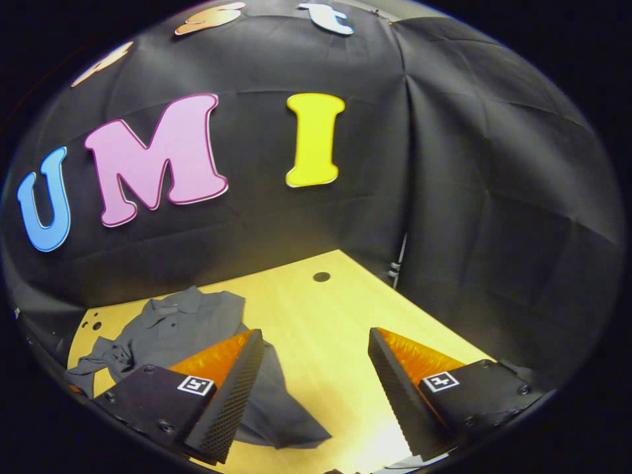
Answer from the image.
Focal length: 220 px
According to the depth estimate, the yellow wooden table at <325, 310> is 510 mm from the camera.
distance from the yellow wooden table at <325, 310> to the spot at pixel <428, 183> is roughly 559 mm
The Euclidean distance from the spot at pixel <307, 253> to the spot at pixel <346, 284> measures 221 mm.
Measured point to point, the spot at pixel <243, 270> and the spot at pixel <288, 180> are 368 mm apart.
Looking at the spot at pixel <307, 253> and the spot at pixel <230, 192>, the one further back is the spot at pixel <307, 253>.
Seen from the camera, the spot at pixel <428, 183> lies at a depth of 621 mm.
